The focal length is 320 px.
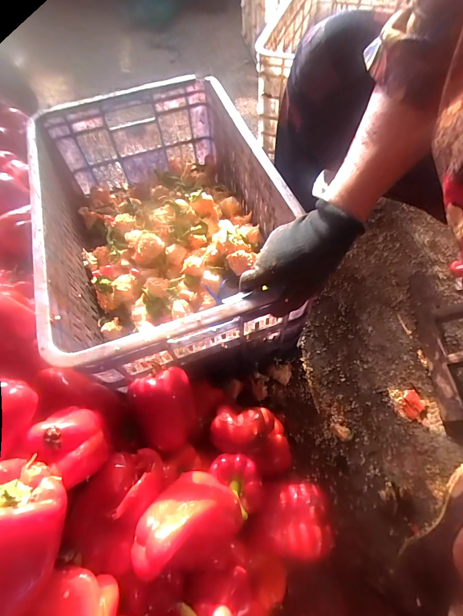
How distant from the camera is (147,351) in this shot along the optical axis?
0.380 m

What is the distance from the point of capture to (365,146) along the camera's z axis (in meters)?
0.303

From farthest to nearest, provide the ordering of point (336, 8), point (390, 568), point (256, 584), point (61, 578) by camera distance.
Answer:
point (336, 8) > point (390, 568) > point (256, 584) > point (61, 578)

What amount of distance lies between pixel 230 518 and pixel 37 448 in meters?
0.213

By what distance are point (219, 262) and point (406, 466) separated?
455 mm

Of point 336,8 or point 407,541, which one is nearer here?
point 407,541

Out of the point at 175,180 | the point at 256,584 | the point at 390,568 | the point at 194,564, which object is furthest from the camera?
the point at 175,180

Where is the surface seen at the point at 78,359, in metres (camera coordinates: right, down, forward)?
(-0.163, 0.055, 0.338)

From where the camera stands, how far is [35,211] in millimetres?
453

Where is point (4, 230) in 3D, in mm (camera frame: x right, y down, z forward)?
(-409, -140, 570)

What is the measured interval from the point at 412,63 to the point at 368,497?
1.821 feet

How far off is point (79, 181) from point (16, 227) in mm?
211

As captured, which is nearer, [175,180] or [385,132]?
[385,132]

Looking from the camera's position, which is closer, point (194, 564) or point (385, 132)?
point (385, 132)

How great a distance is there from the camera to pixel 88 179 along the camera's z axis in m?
0.720

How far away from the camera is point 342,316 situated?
0.655 meters

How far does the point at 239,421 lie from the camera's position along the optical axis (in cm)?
43.8

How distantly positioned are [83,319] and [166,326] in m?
0.181

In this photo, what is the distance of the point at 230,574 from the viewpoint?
375mm

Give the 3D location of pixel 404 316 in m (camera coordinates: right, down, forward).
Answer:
(0.357, 0.017, 0.652)

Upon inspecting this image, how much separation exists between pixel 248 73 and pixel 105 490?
4.821 feet

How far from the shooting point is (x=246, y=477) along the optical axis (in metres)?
0.405

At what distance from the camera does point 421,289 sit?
67.7 cm
